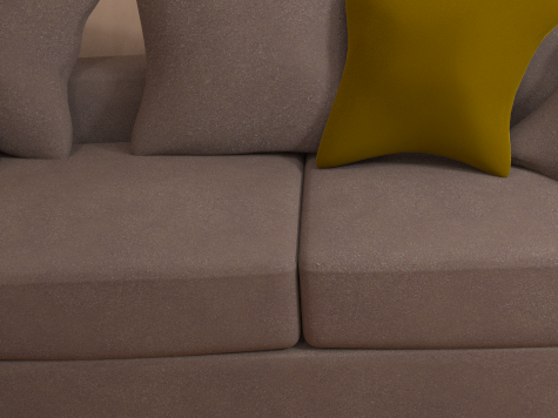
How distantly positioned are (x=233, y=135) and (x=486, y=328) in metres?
0.98

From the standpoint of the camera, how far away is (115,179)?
2827 millimetres

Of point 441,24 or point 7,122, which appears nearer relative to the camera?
point 441,24

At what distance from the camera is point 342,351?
2440 mm

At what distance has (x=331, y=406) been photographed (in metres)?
2.48

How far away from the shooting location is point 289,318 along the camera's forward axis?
2.41 m

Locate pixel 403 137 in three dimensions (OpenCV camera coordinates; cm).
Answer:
(33, -19, 276)

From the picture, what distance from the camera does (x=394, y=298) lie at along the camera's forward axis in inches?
93.0

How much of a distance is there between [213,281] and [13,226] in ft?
1.84

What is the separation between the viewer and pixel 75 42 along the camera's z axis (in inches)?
126

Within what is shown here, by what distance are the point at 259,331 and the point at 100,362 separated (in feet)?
1.29

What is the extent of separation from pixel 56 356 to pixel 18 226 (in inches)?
13.7

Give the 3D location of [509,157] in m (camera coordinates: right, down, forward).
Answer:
(0.58, -0.13, 2.65)

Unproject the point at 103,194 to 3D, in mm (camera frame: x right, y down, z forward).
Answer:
(-456, -38, 2708)

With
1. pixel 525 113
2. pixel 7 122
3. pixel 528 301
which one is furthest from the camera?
pixel 7 122

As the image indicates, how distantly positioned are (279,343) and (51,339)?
1.76 feet

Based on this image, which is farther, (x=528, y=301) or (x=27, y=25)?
(x=27, y=25)

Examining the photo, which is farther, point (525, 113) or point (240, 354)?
point (525, 113)

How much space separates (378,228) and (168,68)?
926mm

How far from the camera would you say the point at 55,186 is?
111 inches

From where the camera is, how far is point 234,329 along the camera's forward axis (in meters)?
2.41

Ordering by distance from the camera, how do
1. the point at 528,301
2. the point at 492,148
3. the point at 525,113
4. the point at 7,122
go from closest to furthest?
1. the point at 528,301
2. the point at 492,148
3. the point at 525,113
4. the point at 7,122

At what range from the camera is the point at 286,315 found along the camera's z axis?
7.87 feet
